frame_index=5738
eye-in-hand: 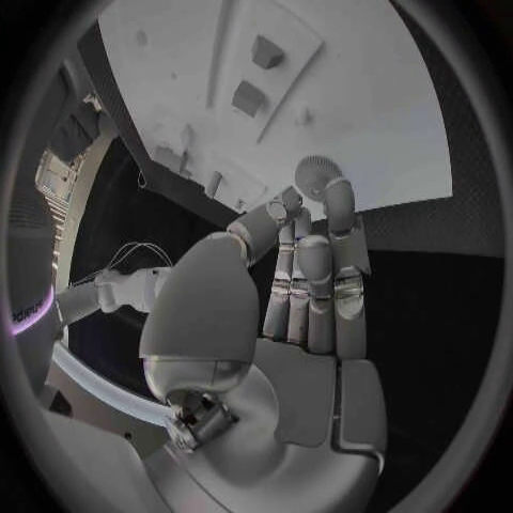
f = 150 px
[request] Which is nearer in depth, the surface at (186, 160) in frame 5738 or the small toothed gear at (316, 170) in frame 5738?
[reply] the small toothed gear at (316, 170) in frame 5738
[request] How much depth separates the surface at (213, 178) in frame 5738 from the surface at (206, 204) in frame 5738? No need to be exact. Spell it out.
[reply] two hundred fifty-five millimetres
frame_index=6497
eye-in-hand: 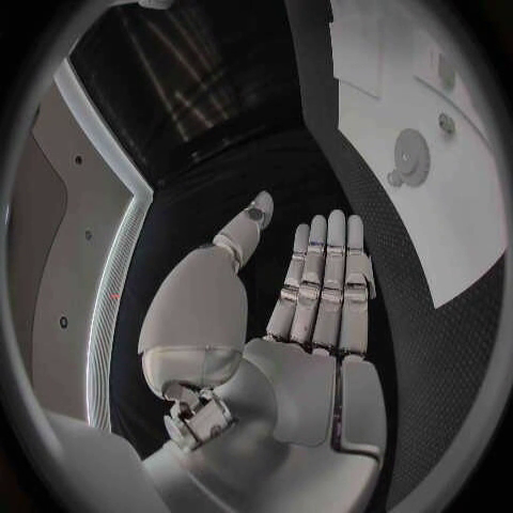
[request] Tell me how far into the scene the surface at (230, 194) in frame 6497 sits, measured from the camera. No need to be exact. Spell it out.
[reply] one thousand thirty-seven millimetres
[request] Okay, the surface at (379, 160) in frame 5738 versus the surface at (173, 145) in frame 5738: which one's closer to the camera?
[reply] the surface at (379, 160) in frame 5738
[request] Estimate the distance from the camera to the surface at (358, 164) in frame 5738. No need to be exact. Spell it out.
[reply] one hundred twenty-three millimetres
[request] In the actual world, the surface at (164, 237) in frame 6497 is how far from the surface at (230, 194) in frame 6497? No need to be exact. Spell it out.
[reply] six hundred thirty-seven millimetres
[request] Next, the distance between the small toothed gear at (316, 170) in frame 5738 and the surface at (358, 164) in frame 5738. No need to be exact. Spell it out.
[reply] forty-seven millimetres
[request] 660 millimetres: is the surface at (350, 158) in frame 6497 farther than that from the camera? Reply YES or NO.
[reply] NO
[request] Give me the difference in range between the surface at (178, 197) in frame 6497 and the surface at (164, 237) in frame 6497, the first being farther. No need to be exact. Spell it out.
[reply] one hundred ninety millimetres
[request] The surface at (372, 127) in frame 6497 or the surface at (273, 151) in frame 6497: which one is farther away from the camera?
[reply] the surface at (273, 151) in frame 6497
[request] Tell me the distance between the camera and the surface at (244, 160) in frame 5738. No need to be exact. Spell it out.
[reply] one hundred ninety-six millimetres
